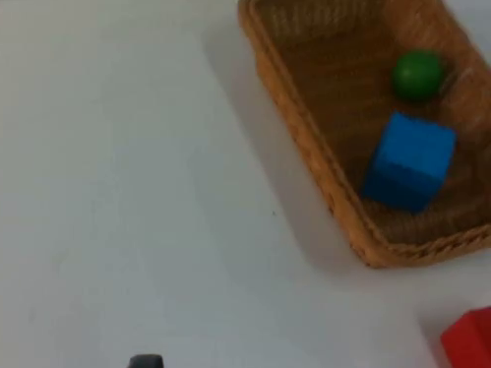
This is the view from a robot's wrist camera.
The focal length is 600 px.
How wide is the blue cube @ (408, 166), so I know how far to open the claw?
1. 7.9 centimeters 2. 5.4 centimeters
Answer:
2.
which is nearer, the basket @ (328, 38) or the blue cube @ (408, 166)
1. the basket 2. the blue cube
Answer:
2.
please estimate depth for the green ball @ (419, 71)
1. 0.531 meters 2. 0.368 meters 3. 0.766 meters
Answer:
1.
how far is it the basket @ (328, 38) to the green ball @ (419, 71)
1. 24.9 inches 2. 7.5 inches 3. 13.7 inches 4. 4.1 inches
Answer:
4.
